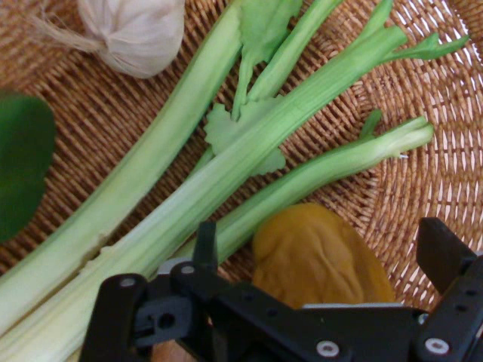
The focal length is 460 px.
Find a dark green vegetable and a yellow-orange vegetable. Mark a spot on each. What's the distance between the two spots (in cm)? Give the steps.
Dark green vegetable: pixel (23, 166), depth ~ 17.9 cm
Yellow-orange vegetable: pixel (318, 260), depth ~ 18.2 cm
Difference in the image plane ~ 12.1 cm
Depth difference = 18.2 - 17.9 = 0.3 cm
Distance = sqrt(difference in the image plane**2 + depth difference**2) = sqrt(12.1**2 + 0.3**2) = 12.1 cm
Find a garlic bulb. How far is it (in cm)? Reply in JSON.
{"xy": [133, 31], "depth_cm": 19.3}
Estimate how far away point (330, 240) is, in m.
0.186
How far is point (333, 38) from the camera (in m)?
0.254
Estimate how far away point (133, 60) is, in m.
0.201
